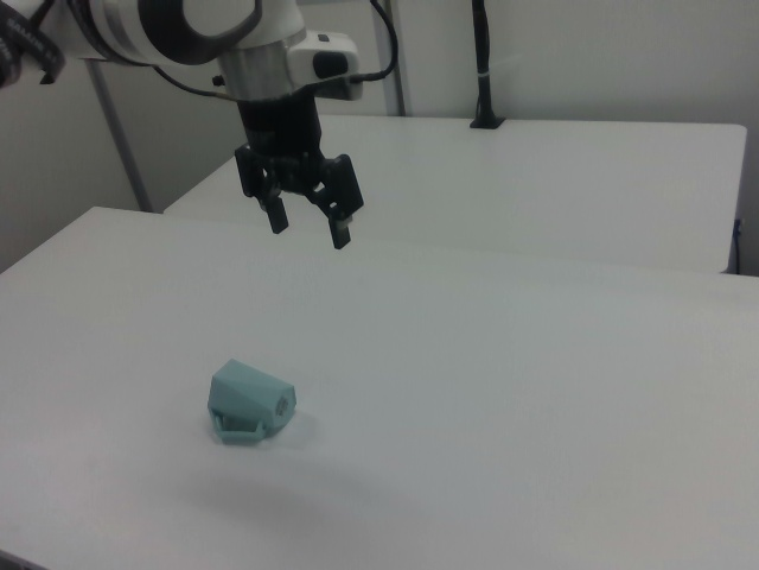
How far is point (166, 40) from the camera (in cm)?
55.7
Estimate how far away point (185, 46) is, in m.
0.56
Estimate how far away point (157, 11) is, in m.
0.54
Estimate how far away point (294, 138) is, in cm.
69.3
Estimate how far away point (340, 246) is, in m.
0.76
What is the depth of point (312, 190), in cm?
72.4
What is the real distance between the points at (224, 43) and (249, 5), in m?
0.04
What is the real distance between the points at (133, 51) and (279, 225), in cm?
27.1
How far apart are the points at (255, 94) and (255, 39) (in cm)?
4.9
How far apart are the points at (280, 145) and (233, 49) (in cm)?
9.7
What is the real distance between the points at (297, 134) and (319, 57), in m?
0.08
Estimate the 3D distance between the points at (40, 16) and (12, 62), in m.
0.05
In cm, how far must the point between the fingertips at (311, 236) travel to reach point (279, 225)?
4.4
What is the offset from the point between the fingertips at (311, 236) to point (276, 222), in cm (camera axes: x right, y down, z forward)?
-4.0, -1.7, 1.4
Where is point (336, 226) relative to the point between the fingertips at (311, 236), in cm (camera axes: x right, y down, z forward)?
3.0, -0.8, -4.6
